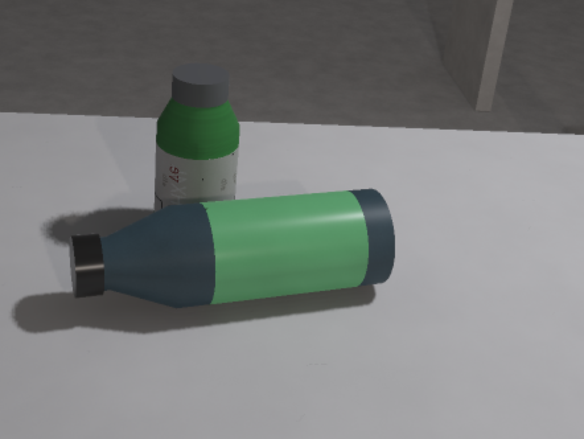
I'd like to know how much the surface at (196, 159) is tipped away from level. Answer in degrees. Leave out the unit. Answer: 89
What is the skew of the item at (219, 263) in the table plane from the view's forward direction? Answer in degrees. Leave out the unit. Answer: 69
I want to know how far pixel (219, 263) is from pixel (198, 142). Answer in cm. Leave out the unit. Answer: 7
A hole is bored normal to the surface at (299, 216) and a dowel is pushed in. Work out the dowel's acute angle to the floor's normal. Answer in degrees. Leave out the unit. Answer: 23
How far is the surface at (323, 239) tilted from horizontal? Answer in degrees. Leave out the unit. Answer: 54
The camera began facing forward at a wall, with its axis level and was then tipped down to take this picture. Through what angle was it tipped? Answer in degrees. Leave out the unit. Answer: 31
